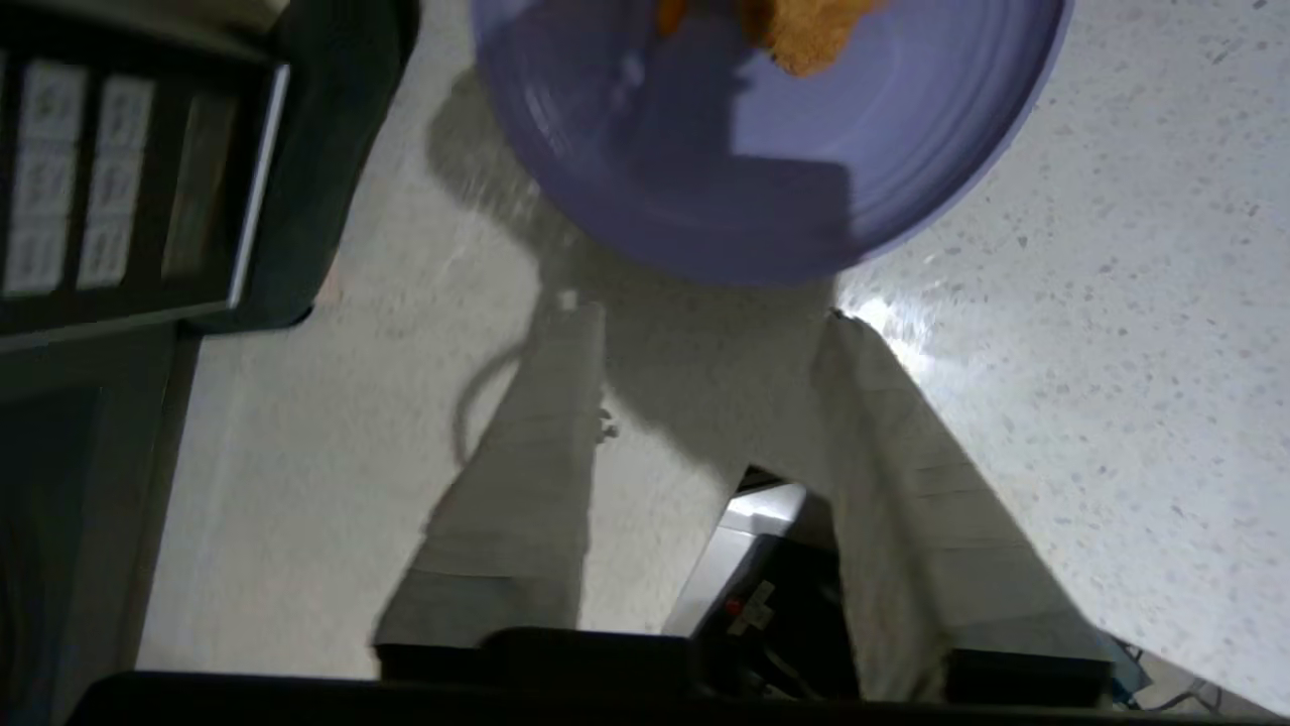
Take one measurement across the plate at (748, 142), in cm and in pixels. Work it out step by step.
Actual size ≈ 17.4 cm
Endpoints: (509, 142), (1011, 142)
Size in the image = 1011 - 509 = 502 px
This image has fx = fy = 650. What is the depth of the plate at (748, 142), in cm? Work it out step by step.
Depth = focal length * actual size / size in the image = 650 * 17.4 / 502 = 22.5 cm
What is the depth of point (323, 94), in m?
0.26
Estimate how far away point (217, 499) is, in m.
0.34
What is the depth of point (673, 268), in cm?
24.6
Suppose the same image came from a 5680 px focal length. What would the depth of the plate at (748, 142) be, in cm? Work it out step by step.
Depth = focal length * actual size / size in the image = 5680 * 17.4 / 502 = 196.9 cm
